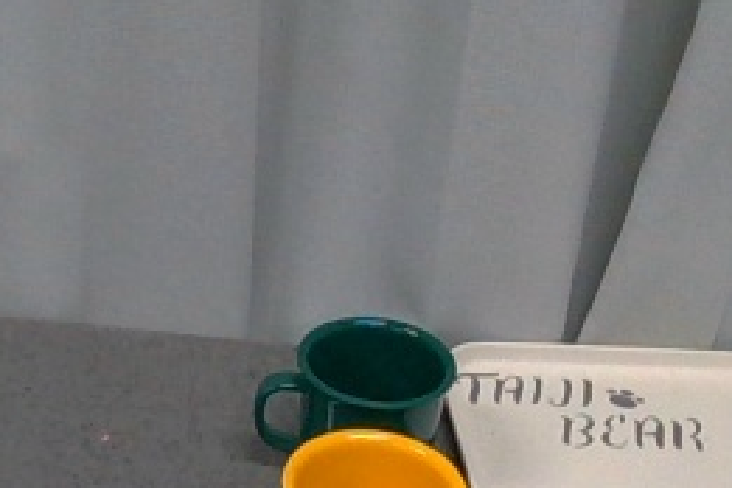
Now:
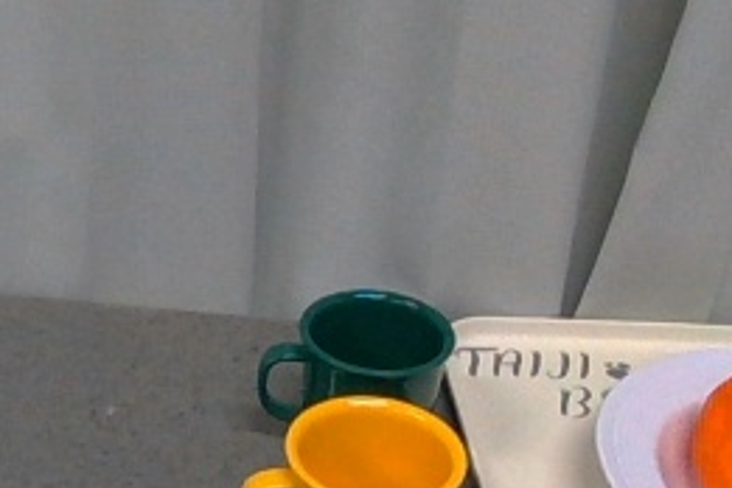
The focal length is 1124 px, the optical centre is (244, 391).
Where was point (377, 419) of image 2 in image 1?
[376, 454]
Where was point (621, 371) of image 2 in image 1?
[624, 398]
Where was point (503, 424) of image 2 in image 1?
[504, 453]
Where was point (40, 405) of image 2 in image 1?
[32, 431]
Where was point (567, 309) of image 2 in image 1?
[571, 334]
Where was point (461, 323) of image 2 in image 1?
[462, 349]
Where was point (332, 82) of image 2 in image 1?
[331, 103]
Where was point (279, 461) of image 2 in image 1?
out of view
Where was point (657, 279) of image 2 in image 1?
[661, 303]
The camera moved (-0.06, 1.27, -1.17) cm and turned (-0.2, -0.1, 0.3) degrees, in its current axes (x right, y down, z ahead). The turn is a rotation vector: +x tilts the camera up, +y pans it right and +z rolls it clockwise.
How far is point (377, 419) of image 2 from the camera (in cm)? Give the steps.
Same point in image 1: (376, 454)
Lens distortion: small
With the camera's turn undone = (376, 454) rotated by (0.2, 0.1, -0.3) degrees = (378, 449)
Parallax in y = 449 - 419 = 30 px
Pixels from centre = 449 - 391 = 58 px
Depth = (focal length * move down - pixels from centre * move ahead) / parallax = (1124 * 1.27 - 58 * (-1.17)) / 30 = (1427.48 - (-67.86)) / 30 = 1495.34 / 30 = 49.8 cm
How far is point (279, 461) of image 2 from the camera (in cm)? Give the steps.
Same point in image 1: out of view, so can't triangulate
Estimated depth ≈ 57.7 cm
